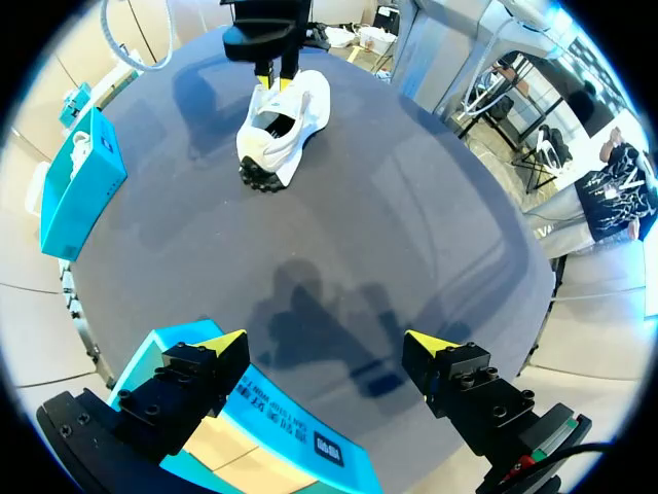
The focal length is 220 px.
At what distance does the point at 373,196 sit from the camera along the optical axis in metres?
0.356

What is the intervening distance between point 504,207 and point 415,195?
263mm

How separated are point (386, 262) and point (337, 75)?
1.560 feet

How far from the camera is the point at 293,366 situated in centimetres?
29.5

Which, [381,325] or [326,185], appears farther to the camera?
[326,185]

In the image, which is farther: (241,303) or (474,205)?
(474,205)

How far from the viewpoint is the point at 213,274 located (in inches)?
12.24

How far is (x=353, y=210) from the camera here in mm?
348

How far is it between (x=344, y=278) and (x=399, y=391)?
0.718 ft

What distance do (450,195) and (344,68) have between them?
1.412ft

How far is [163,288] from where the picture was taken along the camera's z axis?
29.7cm

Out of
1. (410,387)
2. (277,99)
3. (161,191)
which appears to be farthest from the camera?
(161,191)

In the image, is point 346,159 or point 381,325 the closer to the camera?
point 381,325

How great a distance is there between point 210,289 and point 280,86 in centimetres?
32.4

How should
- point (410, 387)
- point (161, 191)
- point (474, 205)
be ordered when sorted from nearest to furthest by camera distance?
point (410, 387)
point (161, 191)
point (474, 205)

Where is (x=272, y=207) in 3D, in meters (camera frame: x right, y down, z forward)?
(-0.087, -0.072, 0.339)

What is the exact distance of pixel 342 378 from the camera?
0.975 feet

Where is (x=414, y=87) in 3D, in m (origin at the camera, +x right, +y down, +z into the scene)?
(0.335, -0.626, 0.607)

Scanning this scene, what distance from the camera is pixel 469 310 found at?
333mm

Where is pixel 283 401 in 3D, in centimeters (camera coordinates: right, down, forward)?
(-6.4, 21.8, 25.8)

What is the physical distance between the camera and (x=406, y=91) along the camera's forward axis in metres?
0.644

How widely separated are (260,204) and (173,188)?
0.639 feet

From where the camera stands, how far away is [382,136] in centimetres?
38.4
